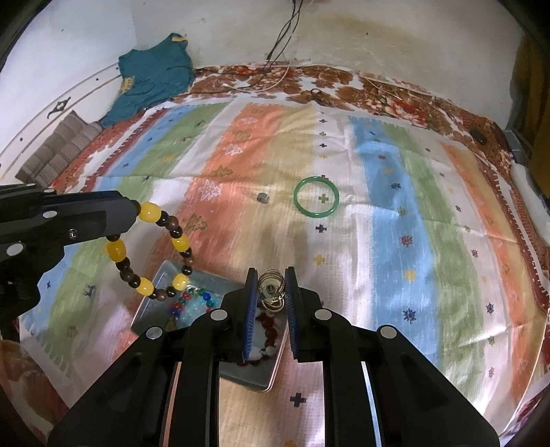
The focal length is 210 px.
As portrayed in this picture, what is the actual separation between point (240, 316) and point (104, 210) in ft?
0.26

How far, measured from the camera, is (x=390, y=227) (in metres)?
0.30

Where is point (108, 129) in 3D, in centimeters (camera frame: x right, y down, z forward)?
(-64.7, -37.2, 57.0)

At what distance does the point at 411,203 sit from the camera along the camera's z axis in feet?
1.07

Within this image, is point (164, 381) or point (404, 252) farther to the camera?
point (404, 252)

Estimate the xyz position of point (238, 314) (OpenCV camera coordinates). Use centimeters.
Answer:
(-1.5, 3.7, 8.1)

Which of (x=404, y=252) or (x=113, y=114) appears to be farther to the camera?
(x=113, y=114)

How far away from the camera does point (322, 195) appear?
0.34 meters

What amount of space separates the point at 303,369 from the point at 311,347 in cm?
15.7

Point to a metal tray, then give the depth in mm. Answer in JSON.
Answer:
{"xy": [162, 275], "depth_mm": 197}

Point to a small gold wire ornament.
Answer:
(271, 290)

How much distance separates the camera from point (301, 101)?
1.992 feet

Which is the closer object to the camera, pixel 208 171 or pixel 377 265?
pixel 377 265

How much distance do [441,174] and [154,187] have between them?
65.3cm

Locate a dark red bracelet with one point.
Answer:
(270, 326)

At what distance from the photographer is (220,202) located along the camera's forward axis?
1.108ft

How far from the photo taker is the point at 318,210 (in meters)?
0.32

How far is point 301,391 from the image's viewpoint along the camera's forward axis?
16.3cm

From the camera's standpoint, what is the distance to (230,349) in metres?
0.07

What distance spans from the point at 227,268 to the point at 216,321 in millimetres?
201
